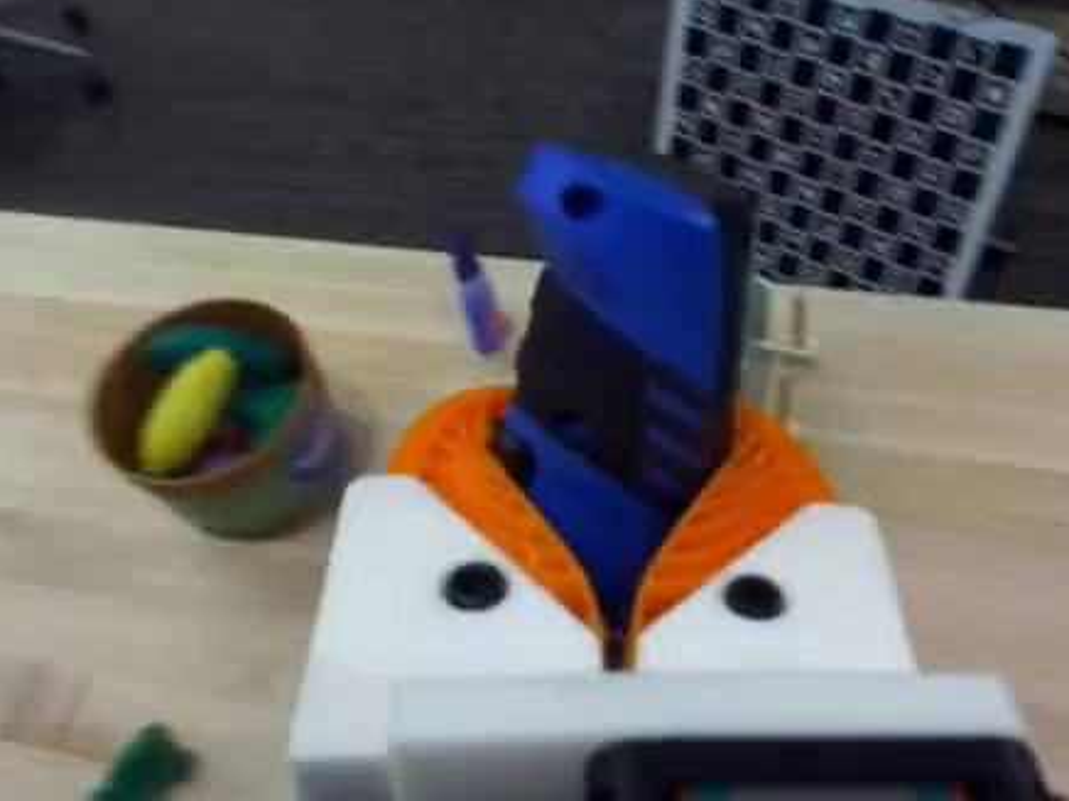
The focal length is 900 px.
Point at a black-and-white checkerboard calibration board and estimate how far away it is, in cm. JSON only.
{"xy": [856, 109], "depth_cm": 156.5}
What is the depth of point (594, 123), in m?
2.247
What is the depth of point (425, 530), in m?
0.145
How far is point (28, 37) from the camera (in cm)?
240.4
